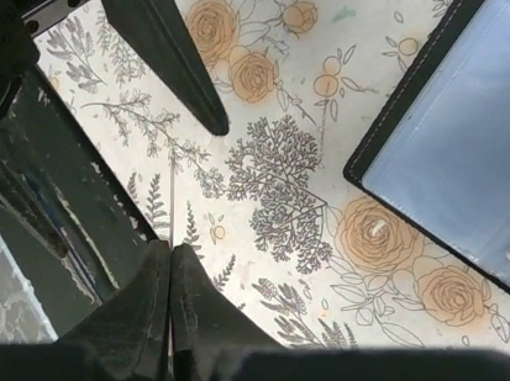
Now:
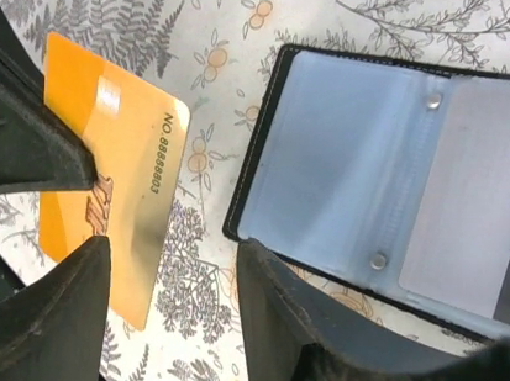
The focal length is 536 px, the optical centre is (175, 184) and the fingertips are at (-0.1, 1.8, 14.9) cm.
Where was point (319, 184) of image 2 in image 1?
[472, 155]
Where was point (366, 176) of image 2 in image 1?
out of view
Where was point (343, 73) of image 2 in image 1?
out of view
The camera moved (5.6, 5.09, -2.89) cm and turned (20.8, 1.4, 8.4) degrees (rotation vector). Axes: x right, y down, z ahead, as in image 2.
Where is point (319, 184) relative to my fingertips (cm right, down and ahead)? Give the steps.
Same point in image 1: (472, 155)
Lens distortion: small
Without the rotation = (472, 155) rotated by (-20.8, -1.4, -8.4) degrees = (471, 309)
Shift in x = 471 - 319 = 152 px
Pixels from centre = 471 - 175 = 296 px
Depth = (focal length × move right - pixels from centre × move ahead) / shift = (536 × 5.6 - 296 × (-2.89)) / 152 = (3001.6 - (-855.44)) / 152 = 3857.04 / 152 = 25.4 cm
Right of the camera = (x - centre x) × depth / focal length = (319 - 175) × 25.4 / 536 = 6.8 cm
Down from the camera = (y - centre y) × depth / focal length = (184 - 184) × 25.4 / 536 = 0.0 cm
From the fingertips = (right, down, depth) - fingertips = (6.8, 0.0, 25.4) - (-0.1, 1.8, 14.9) = (6.9, -1.8, 10.5) cm
Between the fingers? no
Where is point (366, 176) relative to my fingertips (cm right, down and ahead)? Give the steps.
Same point in image 1: out of view, so can't triangulate
Depth by eye ≈ 23.4 cm
Right of the camera = (x - centre x) × depth / focal length = (366 - 175) × 23.4 / 536 = 8.3 cm
Down from the camera = (y - centre y) × depth / focal length = (176 - 184) × 23.4 / 536 = -0.3 cm
From the fingertips = (right, down, depth) - fingertips = (8.3, -0.3, 23.4) - (-0.1, 1.8, 14.9) = (8.4, -2.1, 8.5) cm
Between the fingers? no
